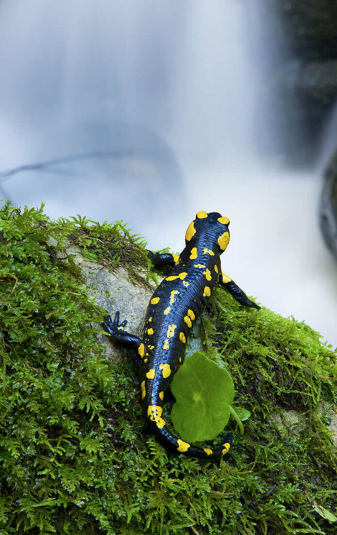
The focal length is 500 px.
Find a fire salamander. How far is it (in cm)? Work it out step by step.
Pixel: (178, 320)
Edges: (157, 438), (202, 211)
Span in pixels = √((202 − 157)² + (438 − 211)²) = 231 px
True span ≈ 14.3 cm
Distance = focal length × true span ÷ span in pixels = 500 × 14.3 ÷ 231 = 31.0 cm
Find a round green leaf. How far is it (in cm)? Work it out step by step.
Pixel: (201, 399)
Edges: (197, 440), (204, 354)
Span in pixels = √((204 − 197)² + (440 − 354)²) = 86 px
True span ≈ 4.5 cm
Distance = focal length × true span ÷ span in pixels = 500 × 4.5 ÷ 86 = 26.2 cm
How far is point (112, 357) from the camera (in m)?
0.290
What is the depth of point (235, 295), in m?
0.364
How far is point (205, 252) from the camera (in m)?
0.353
